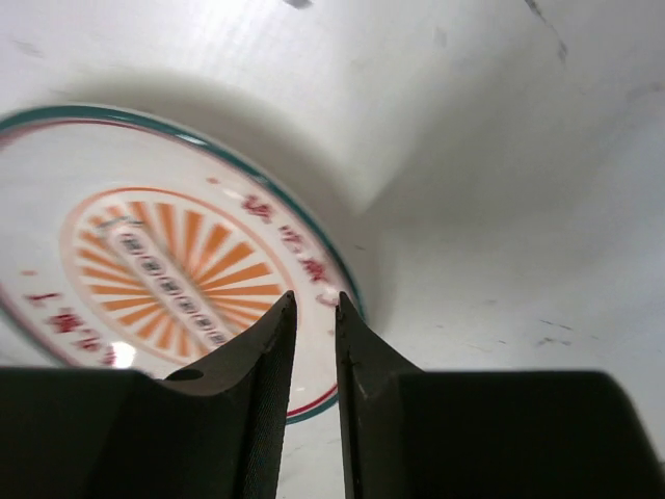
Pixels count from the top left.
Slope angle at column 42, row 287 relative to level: 21°
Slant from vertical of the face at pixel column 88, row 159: 75°
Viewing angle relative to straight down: 39°
